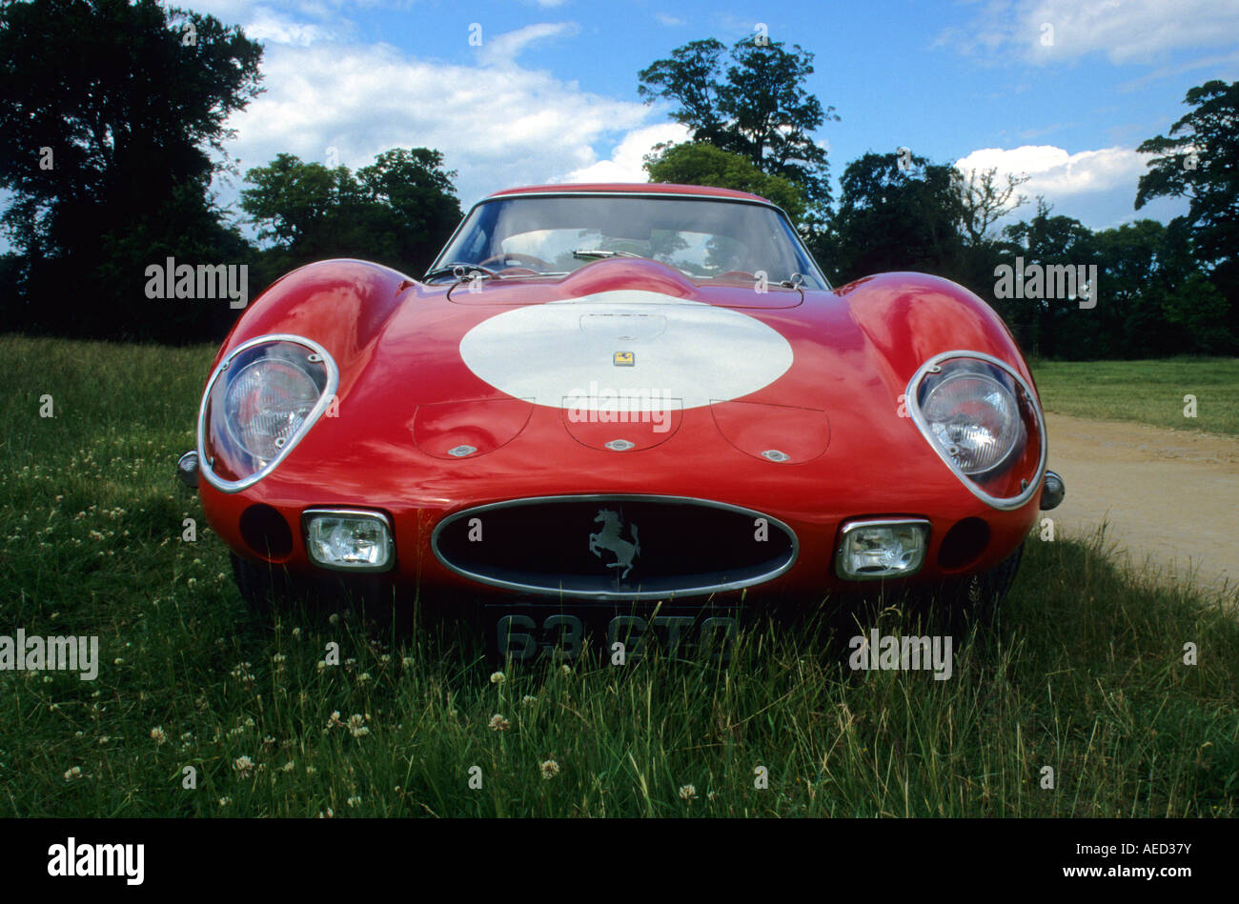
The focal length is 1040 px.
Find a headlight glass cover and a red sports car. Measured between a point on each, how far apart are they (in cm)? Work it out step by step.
Headlight glass cover: at (982, 425), depth ≈ 204.6 cm
Red sports car: at (619, 420), depth ≈ 196.2 cm
Gap across the image ≈ 71.3 cm
Depth gap = 204.6 − 196.2 = 8.4 cm
Straight-line distance = √(gap across the image² + depth gap²) = √(71.3² + 8.4²) = 71.8 cm
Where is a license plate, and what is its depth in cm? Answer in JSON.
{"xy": [612, 632], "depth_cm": 187.8}
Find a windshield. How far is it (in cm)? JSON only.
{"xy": [630, 234], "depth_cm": 321.3}
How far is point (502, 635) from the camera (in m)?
1.912
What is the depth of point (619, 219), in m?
3.232
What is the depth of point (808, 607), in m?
1.940
